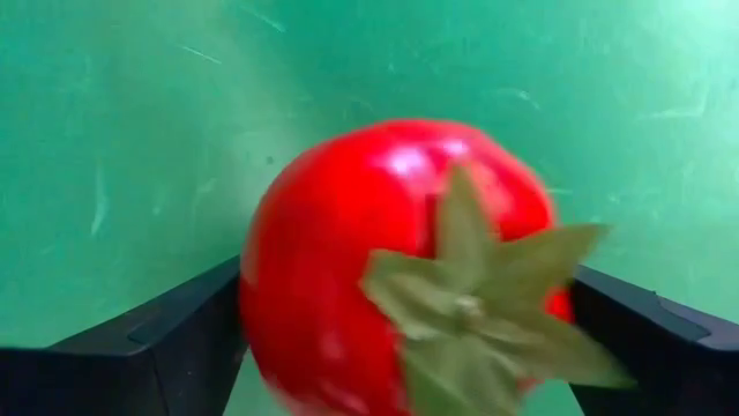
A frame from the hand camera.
quick check: the red fruit near [348, 203] left or right of the tool tip
Left
